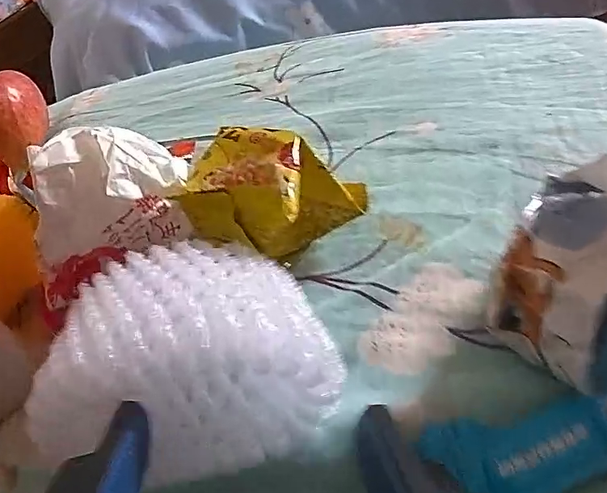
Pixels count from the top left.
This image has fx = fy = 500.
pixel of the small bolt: small bolt not found
yellow wrapper pixel: x=271, y=192
distant one of the point at x=582, y=75, the point at x=162, y=137: the point at x=162, y=137
